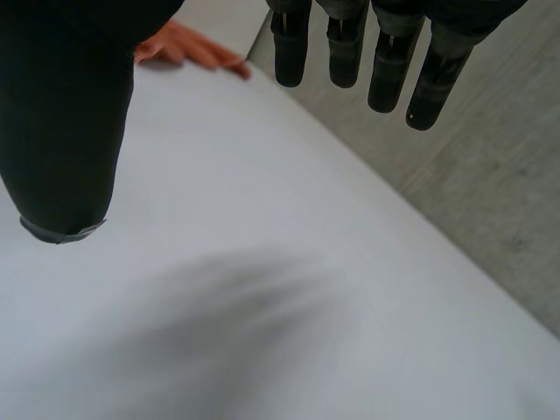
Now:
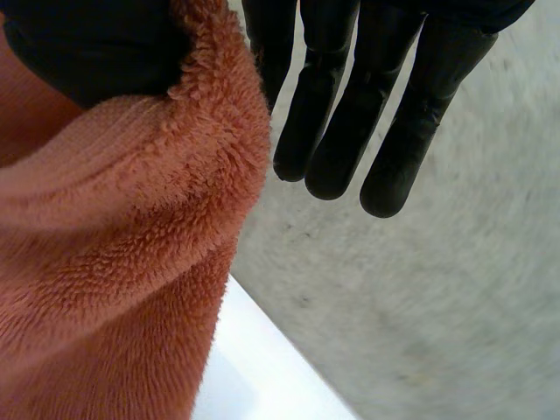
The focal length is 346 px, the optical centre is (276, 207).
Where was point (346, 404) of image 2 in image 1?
out of view
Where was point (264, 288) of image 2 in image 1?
[466, 232]
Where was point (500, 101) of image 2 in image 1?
out of view
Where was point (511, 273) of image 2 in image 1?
out of view
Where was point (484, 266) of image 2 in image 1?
out of view
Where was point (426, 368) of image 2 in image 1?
out of view
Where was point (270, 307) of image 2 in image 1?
[474, 252]
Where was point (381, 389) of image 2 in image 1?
out of view
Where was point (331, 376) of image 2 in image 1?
[557, 327]
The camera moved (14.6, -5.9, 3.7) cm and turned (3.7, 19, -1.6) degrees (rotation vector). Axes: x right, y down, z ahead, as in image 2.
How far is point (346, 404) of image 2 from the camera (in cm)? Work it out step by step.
Same point in image 1: out of view, so can't triangulate
Estimated depth ≈ 59.4 cm
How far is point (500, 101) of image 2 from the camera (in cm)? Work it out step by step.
Same point in image 1: out of view, so can't triangulate
Estimated depth ≈ 52.0 cm
